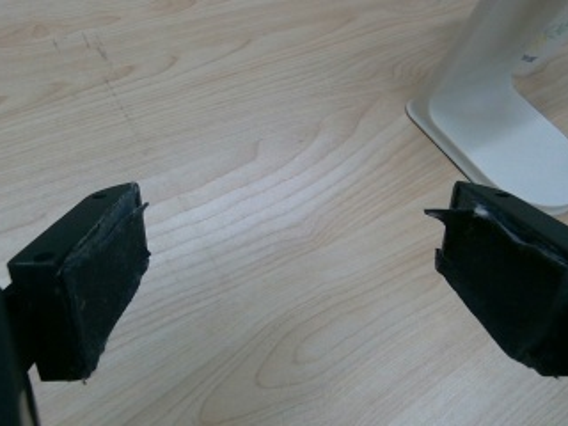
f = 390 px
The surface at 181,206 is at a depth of 0.217 m.
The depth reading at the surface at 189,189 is 0.224 m.
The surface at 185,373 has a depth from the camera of 0.173 m.
